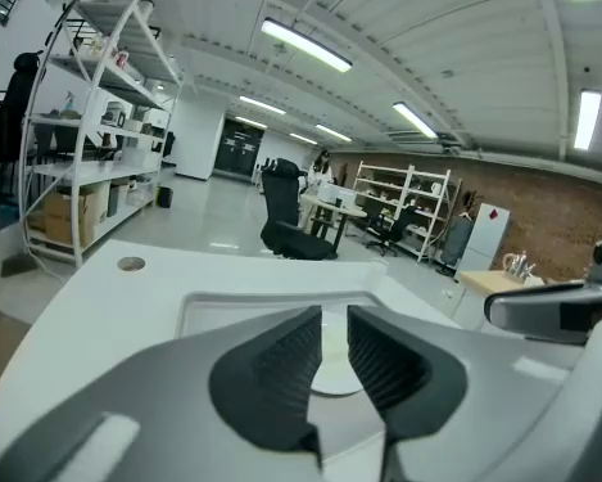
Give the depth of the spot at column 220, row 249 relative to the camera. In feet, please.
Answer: 6.8
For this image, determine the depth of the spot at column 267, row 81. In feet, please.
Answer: 10.7
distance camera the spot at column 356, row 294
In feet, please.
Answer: 1.3
